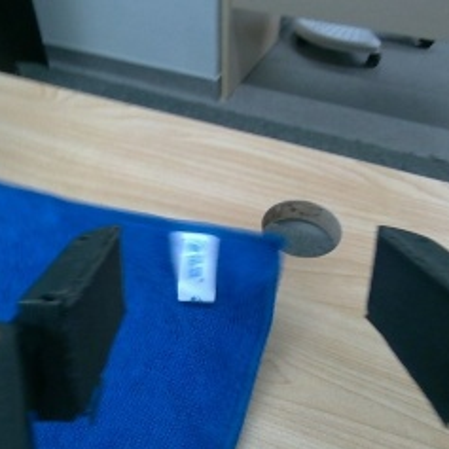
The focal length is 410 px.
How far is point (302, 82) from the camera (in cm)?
158.4
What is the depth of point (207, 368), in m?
0.20
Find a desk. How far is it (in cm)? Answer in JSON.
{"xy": [302, 228], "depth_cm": 26.6}
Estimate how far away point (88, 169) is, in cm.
30.2
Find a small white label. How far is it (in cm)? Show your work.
Location: (196, 266)
Opposite edges: (173, 267), (216, 267)
Span in the image = 216 - 173 = 43 px
True span ≈ 2.4 cm
Depth = focal length * true span / span in the image = 410 * 2.4 / 43 = 22.9 cm
